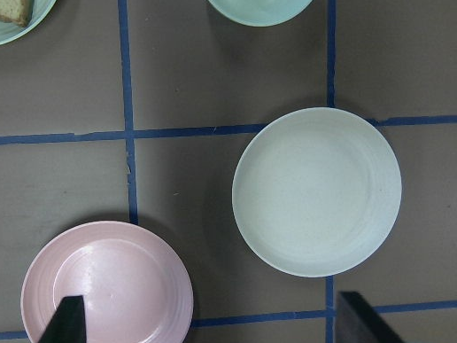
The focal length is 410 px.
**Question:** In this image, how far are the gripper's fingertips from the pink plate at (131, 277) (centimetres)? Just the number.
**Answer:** 36.9

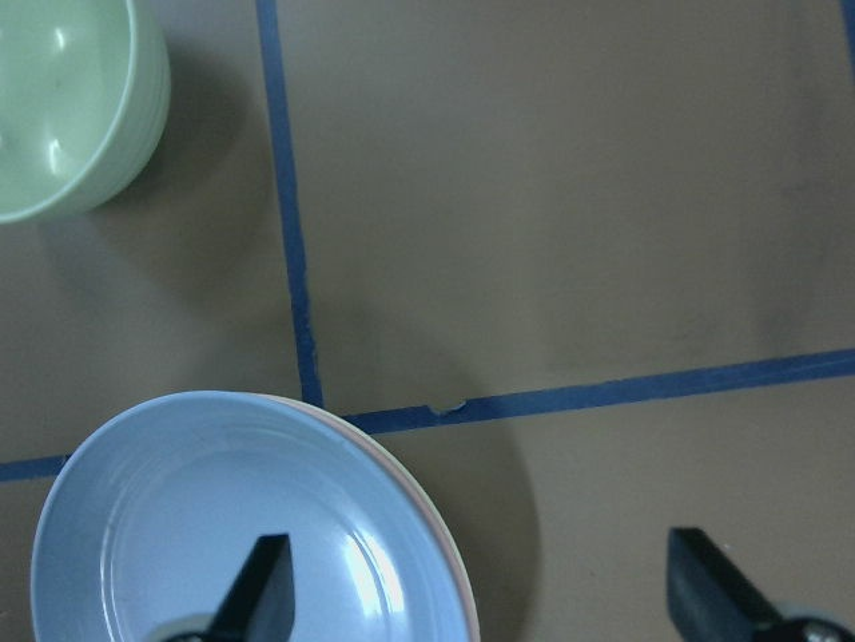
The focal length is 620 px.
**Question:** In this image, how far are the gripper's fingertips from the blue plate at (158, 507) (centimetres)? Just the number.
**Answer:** 19.6

